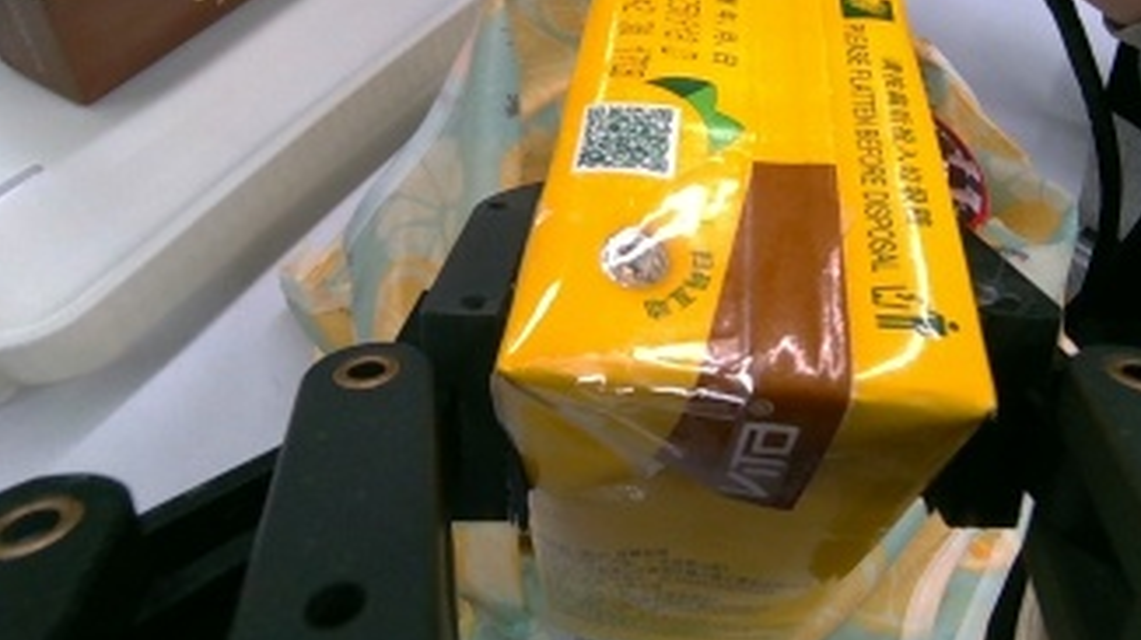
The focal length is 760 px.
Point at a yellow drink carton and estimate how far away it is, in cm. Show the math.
Position in the image: (743, 288)
Edge pixels: (516, 291), (976, 326)
Size in pixels = √((976 − 516)² + (326 − 291)²) = 461 px
Real size ≈ 4.2 cm
Depth = focal length × real size / size in pixels = 760 × 4.2 / 461 = 6.9 cm
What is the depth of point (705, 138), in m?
0.083
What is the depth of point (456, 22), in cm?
30.0
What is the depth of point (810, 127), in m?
0.084
